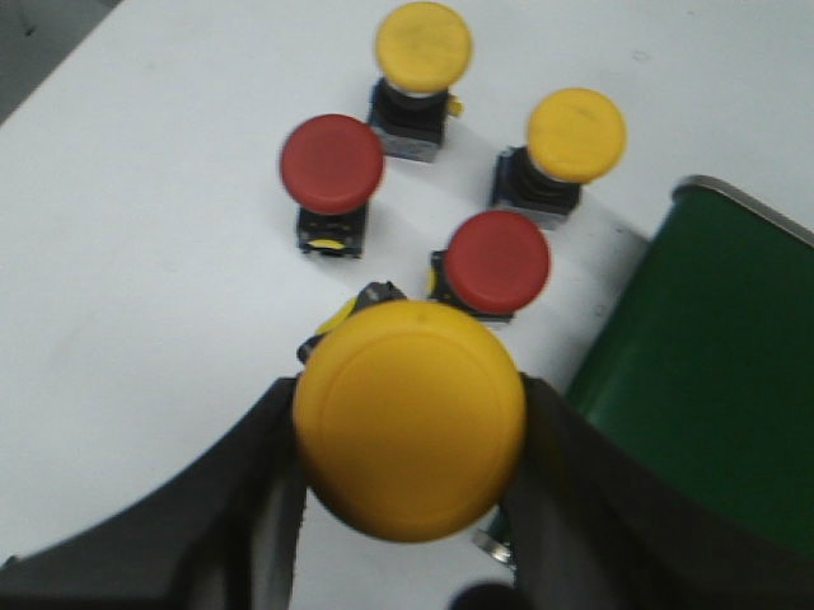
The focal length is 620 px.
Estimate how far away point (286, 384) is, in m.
0.119
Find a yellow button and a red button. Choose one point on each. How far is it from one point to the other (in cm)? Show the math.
Yellow button: pixel (411, 400), depth ≈ 10.5 cm
Red button: pixel (332, 159), depth ≈ 22.4 cm
Offset across the image ≈ 6.9 cm
Depth offset = 22.4 − 10.5 = 11.9 cm
Total distance = √(offset across the image² + depth offset²) = √(6.9² + 11.9²) = 13.8 cm
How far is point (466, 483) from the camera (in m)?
0.105
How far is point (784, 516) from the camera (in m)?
0.212
